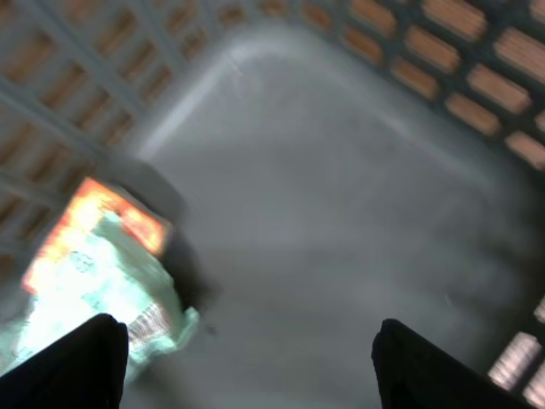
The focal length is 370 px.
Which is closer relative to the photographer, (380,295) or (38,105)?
(38,105)

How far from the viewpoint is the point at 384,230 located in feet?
0.714

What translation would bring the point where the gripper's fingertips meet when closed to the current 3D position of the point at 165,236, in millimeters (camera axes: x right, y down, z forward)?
(-53, -16, 110)

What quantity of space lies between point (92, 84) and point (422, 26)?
16.1cm

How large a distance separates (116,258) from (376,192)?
149 millimetres

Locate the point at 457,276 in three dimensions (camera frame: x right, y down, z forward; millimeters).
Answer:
(101, 40, 208)

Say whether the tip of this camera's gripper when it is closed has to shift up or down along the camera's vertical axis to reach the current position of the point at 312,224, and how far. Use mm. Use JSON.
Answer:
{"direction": "up", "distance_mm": 22}

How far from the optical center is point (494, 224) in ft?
0.687

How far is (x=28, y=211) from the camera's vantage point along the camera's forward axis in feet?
0.634

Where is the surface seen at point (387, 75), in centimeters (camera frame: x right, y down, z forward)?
(6.7, -7.6, 22.2)

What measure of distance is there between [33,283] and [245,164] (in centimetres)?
13.6

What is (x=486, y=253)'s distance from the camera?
0.683 ft

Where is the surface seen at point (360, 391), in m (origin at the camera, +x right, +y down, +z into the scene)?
(0.047, 0.101, 0.201)

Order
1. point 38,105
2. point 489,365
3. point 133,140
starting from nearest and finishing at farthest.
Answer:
point 38,105, point 489,365, point 133,140

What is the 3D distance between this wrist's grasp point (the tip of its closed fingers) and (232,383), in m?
0.131

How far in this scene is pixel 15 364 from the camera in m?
0.174

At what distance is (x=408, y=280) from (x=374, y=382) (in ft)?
0.192

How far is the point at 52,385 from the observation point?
6.2 centimetres

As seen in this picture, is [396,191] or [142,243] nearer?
[142,243]

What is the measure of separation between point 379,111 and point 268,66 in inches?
3.01

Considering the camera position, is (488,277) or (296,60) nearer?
(488,277)

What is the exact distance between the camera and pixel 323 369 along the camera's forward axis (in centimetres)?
20.5

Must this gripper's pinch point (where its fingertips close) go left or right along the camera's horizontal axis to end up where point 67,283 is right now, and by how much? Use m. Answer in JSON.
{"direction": "left", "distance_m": 0.095}

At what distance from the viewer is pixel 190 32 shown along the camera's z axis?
207mm

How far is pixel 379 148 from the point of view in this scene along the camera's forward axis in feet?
0.743

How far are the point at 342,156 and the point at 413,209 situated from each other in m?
0.052

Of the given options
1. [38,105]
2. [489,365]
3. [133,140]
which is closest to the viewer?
[38,105]
